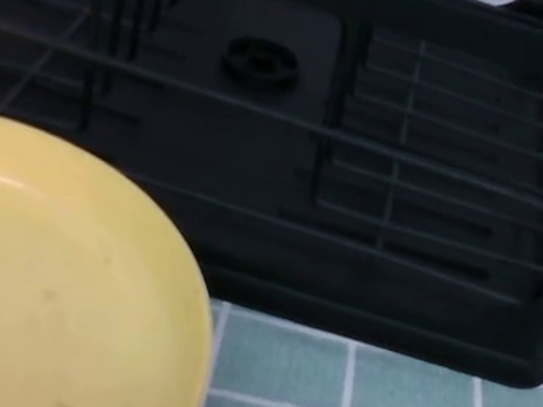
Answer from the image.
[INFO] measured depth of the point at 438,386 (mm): 318
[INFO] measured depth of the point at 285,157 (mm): 399
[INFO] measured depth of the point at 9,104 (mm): 382
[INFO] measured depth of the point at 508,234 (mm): 386
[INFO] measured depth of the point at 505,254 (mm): 375
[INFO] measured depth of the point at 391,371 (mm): 319
